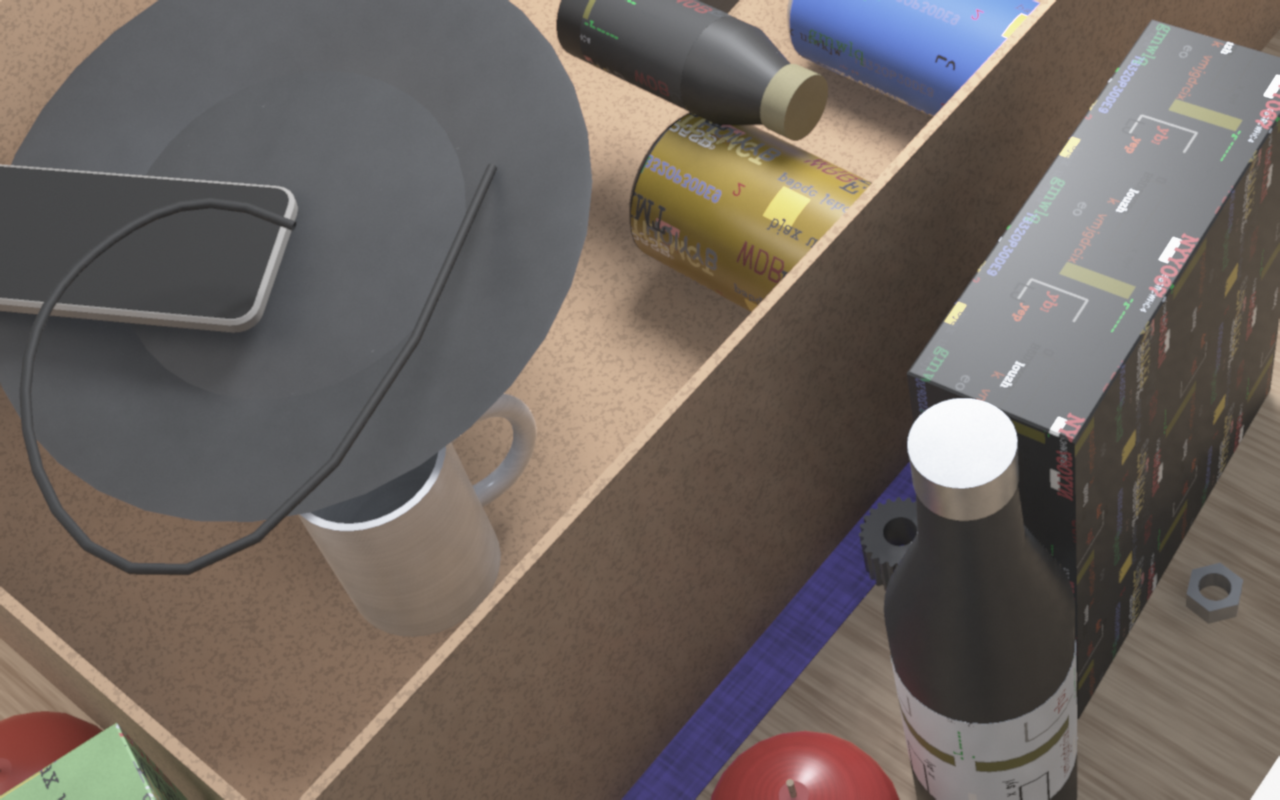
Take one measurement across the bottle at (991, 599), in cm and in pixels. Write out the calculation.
True size ~ 5.8 cm
Opposite edges: (884, 602), (1073, 598)
Apparent size = sqrt((1073 - 884)**2 + (602 - 598)**2) = 189 px
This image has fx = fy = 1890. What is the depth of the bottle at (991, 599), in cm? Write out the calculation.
Distance from the camera = focal length * true size / apparent size = 1890 * 5.8 / 189 = 58.0 cm
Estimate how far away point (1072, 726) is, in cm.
64.1
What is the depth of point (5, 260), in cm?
79.2
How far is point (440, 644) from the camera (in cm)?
79.0
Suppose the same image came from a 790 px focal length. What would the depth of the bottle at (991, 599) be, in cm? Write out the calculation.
Distance from the camera = focal length * true size / apparent size = 790 * 5.8 / 189 = 24.2 cm
